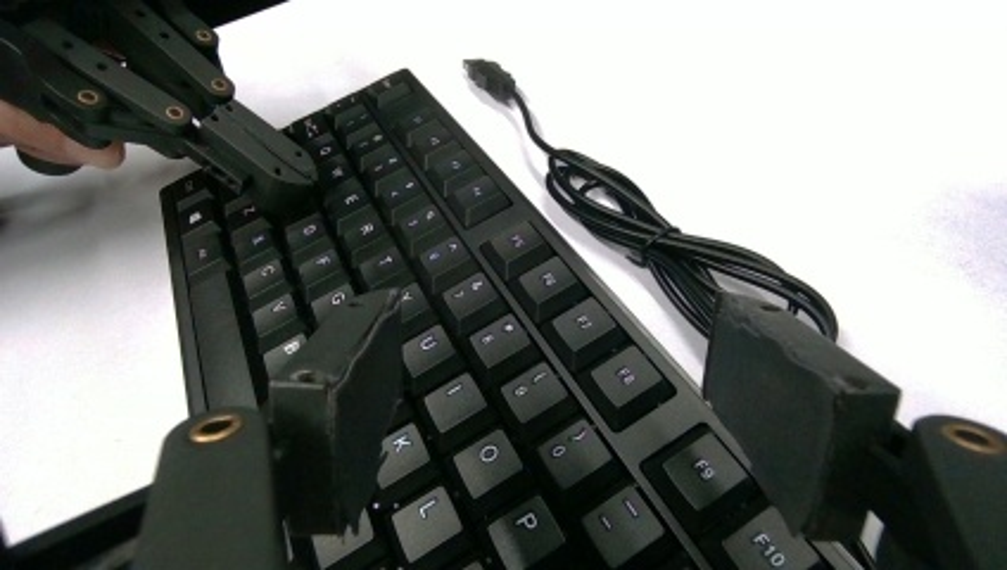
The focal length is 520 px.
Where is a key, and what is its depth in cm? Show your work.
Location: (476, 312)
Edges: (447, 318), (494, 290)
Apparent span = √((494 − 447)² + (318 − 290)²) = 55 px
True span ≈ 1.6 cm
Distance = focal length × true span ÷ apparent span = 520 × 1.6 ÷ 55 = 15.1 cm
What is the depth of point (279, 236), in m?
0.20
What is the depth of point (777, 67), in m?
0.23
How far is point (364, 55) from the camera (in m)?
0.30
